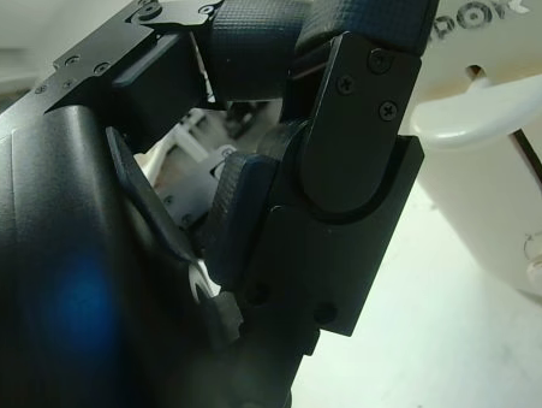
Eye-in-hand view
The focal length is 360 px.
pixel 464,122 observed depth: 4.1 inches
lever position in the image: 474,124
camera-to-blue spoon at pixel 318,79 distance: no blue spoon in view
